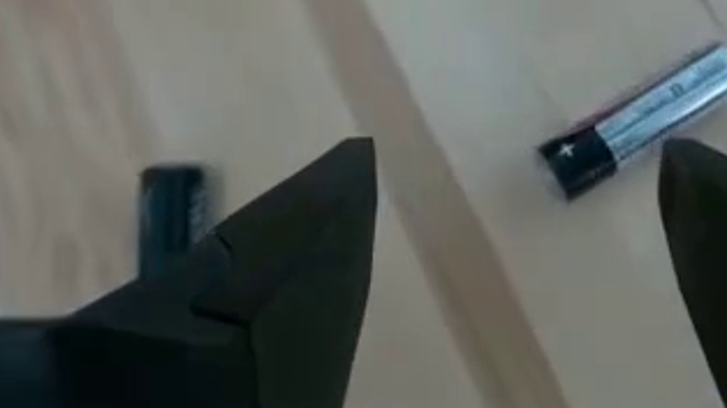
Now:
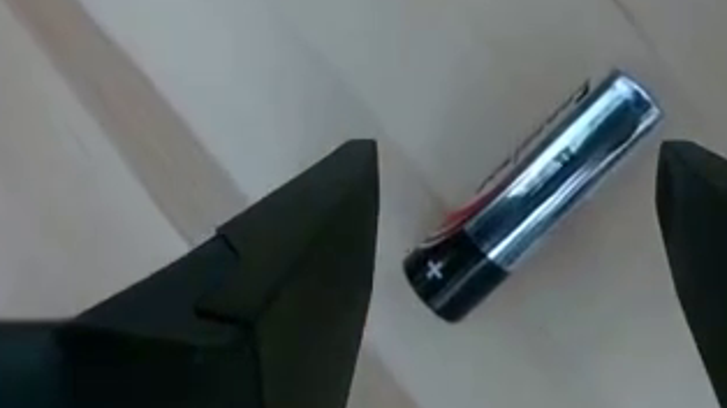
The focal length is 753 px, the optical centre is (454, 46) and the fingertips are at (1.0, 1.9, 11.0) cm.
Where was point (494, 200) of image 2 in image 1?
[620, 110]
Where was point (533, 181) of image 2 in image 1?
[652, 102]
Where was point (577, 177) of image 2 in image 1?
[685, 105]
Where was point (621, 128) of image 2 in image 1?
[719, 78]
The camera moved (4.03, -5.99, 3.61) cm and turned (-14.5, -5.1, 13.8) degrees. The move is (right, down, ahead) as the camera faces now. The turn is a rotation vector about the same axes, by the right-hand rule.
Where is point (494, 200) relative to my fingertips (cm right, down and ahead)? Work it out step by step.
Match in image 1: (620, 110)
Lens distortion: small
Corrected for the turn = (620, 110) rotated by (14.5, 5.1, -13.8) degrees = (683, -133)
Parallax in y = -133 − 200 = -333 px
Pixels from centre = -133 − 46 = -179 px
Depth = (focal length × move down − pixels from centre × move ahead) / parallax = (753 × (-5.99) − (-179) × 3.61) / (-333) = (-4510.47 − (-646.19)) / (-333) = -3864.28 / (-333) = 11.6 cm
Right of the camera = (x − centre x) × depth / focal length = (494 − 454) × 11.6 / 753 = 0.6 cm
Down from the camera = (y − centre y) × depth / focal length = (200 − 46) × 11.6 / 753 = 2.4 cm
Offset = (right, down, depth) − fingertips = (0.6, 2.4, 11.6) − (1.0, 1.9, 11.0) = (-0.4, 0.5, 0.6) cm
Would the fingertips close on that exact spot? yes
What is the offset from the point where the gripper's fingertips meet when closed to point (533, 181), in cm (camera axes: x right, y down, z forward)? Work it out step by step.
Match in image 1: (652, 102)
Lens distortion: small
Corrected for the turn = (652, 102) rotated by (14.5, 5.1, -13.8) degrees = (715, -150)
Parallax in y = -150 − 181 = -331 px
Pixels from centre = -150 − 46 = -196 px
Depth = (focal length × move down − pixels from centre × move ahead) / parallax = (753 × (-5.99) − (-196) × 3.61) / (-331) = (-4510.47 − (-707.56)) / (-331) = -3802.91 / (-331) = 11.5 cm
Right of the camera = (x − centre x) × depth / focal length = (533 − 454) × 11.5 / 753 = 1.2 cm
Down from the camera = (y − centre y) × depth / focal length = (181 − 46) × 11.5 / 753 = 2.1 cm
Offset = (right, down, depth) − fingertips = (1.2, 2.1, 11.5) − (1.0, 1.9, 11.0) = (0.2, 0.2, 0.5) cm
Would the fingertips close on that exact spot? yes
